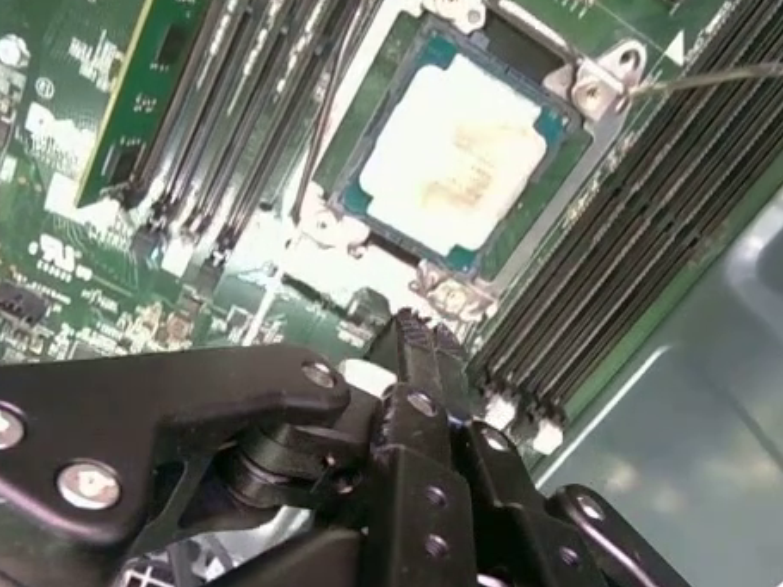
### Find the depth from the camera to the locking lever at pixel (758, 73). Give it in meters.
0.185 meters

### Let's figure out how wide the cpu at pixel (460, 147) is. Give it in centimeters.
4.3 centimeters

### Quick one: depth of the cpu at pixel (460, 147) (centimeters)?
19.2 centimeters

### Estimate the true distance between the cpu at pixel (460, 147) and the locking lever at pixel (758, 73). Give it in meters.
0.083 meters

